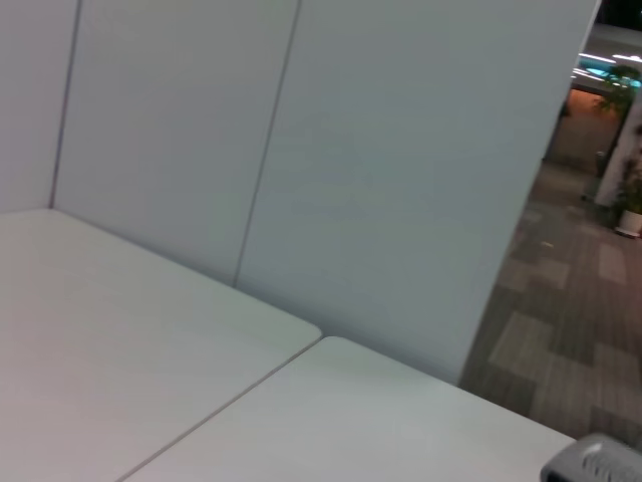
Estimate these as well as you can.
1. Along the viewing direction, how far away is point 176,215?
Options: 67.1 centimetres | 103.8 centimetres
103.8 centimetres
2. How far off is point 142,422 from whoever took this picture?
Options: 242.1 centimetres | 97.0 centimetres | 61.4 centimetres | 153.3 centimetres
61.4 centimetres
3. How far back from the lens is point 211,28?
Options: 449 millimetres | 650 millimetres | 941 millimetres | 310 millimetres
941 millimetres
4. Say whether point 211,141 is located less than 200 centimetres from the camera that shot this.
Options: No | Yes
Yes
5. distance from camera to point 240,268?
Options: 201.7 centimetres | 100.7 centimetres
100.7 centimetres
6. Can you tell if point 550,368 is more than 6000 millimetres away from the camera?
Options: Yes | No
No
